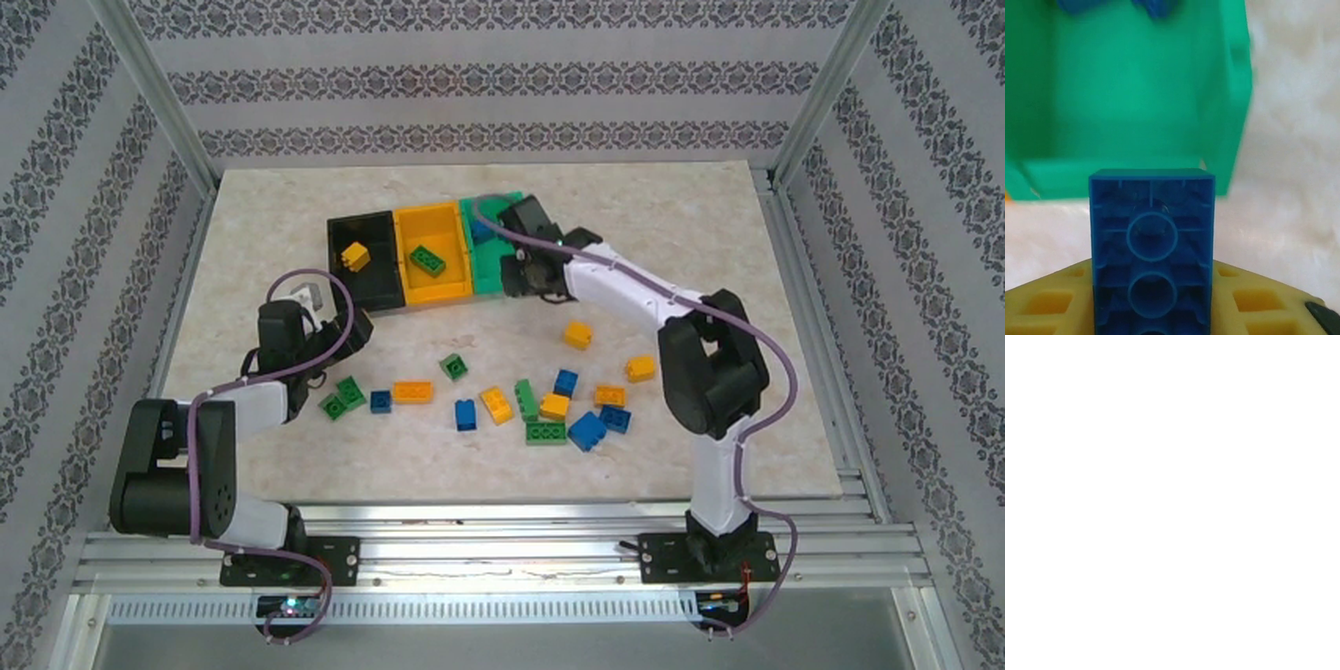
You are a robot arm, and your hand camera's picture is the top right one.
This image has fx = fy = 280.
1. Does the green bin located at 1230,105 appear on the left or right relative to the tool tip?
Right
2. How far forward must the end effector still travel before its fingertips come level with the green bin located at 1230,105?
1.5 inches
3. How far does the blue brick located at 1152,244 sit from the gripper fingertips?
1.0 inches
